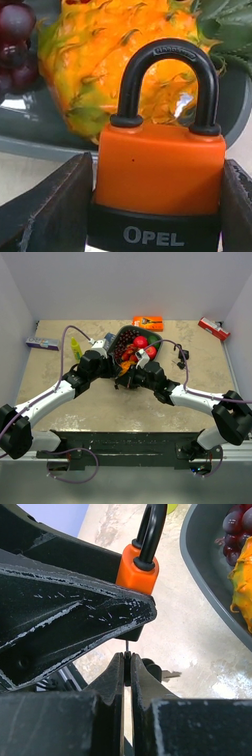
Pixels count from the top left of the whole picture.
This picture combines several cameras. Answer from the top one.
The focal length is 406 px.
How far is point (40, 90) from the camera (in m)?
0.290
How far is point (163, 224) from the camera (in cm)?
12.8
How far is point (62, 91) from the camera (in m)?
0.226
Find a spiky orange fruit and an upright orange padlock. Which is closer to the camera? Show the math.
Spiky orange fruit: at (119, 50), depth ≈ 22.0 cm
Upright orange padlock: at (155, 169), depth ≈ 12.9 cm
Compare the depths: 12.9 < 22.0
Answer: upright orange padlock
